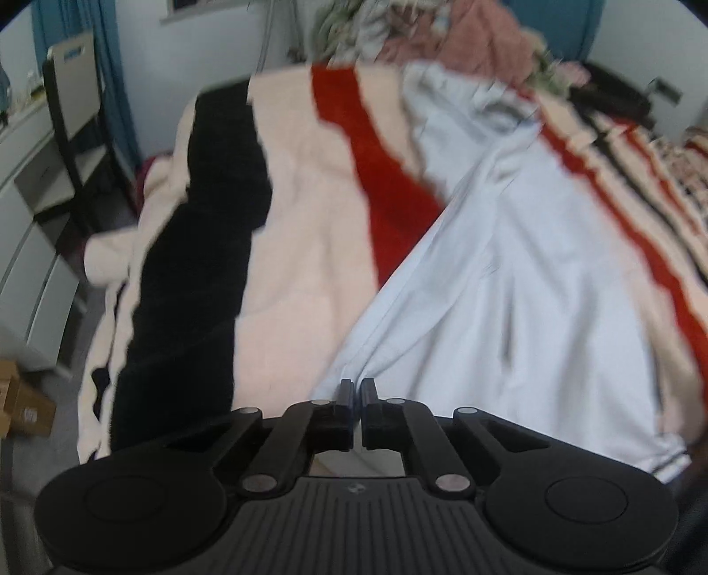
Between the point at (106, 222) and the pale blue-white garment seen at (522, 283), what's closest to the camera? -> pale blue-white garment seen at (522, 283)
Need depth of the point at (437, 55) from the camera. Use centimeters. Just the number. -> 91.5
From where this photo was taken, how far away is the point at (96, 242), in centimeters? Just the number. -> 31.5
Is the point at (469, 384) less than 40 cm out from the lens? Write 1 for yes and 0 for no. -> 1
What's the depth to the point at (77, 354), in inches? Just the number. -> 37.1
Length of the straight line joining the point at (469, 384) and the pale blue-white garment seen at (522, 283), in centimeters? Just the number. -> 11.4
